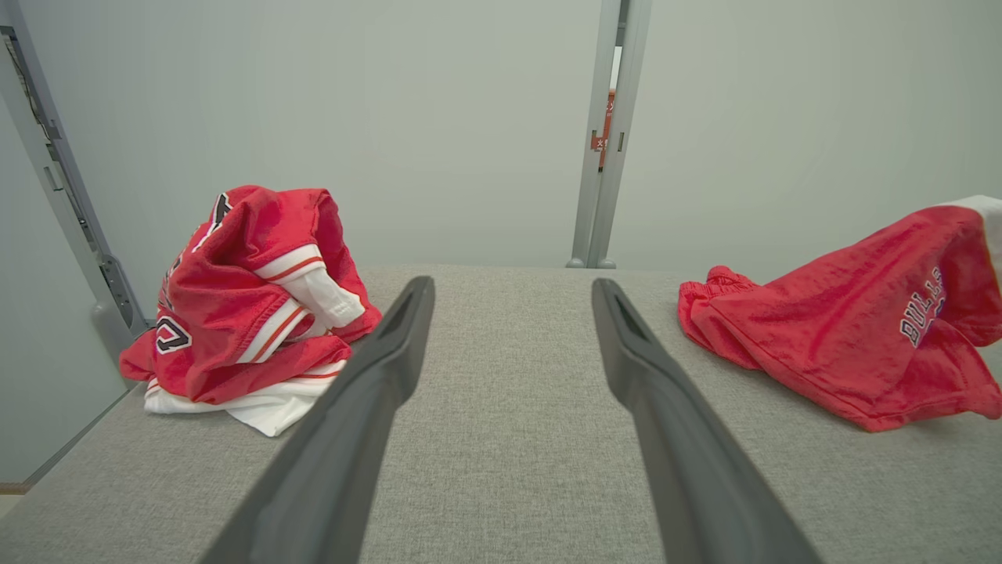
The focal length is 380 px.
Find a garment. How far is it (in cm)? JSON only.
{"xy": [266, 310], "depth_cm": 25.1}
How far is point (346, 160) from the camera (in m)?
0.714
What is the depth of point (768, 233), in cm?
80.4
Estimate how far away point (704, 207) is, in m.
0.776
